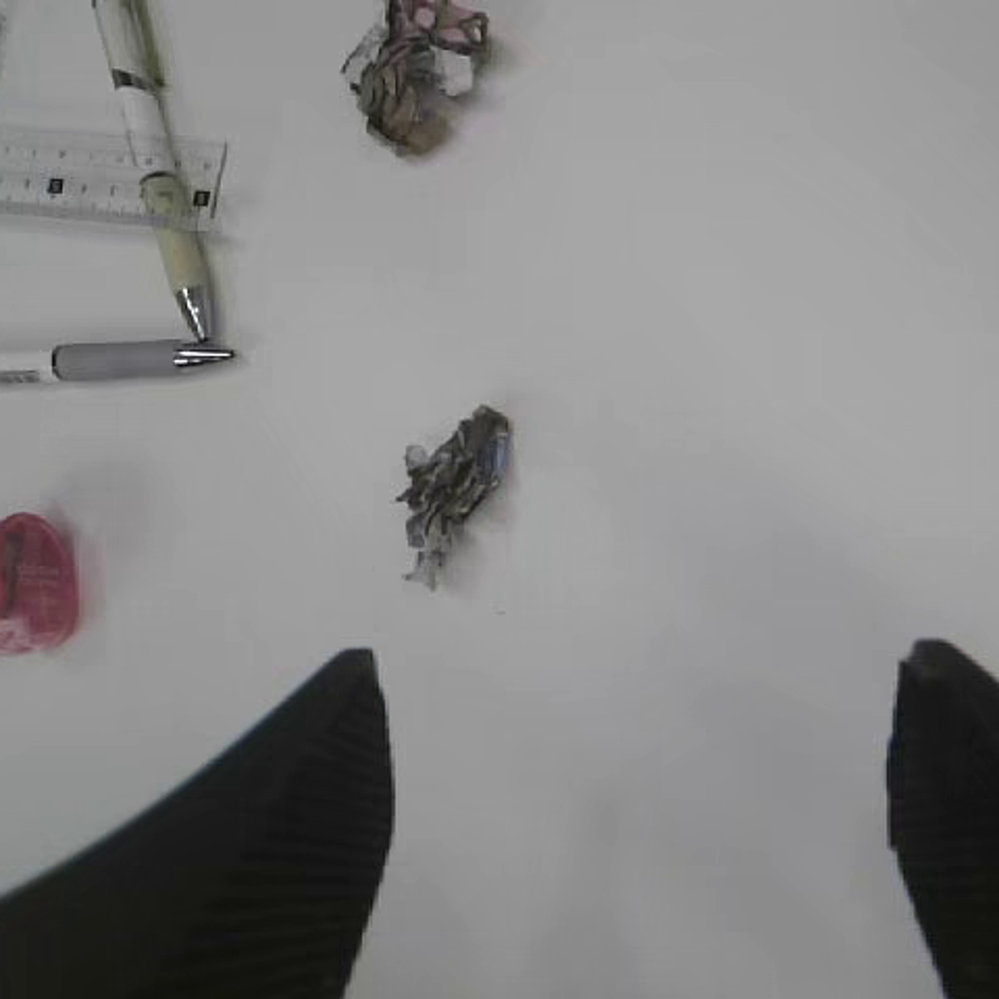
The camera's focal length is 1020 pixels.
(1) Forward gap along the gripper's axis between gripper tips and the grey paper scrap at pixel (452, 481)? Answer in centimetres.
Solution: 17.0 centimetres.
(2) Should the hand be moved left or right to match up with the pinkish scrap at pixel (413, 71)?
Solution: Left.
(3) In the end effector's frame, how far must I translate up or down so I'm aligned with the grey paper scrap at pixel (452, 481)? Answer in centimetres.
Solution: Down 5.6 centimetres.
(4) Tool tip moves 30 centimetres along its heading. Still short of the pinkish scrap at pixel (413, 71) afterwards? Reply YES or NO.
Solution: NO.
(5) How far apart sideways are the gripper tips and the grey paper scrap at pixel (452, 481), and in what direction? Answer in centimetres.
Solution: Left 5.0 centimetres.
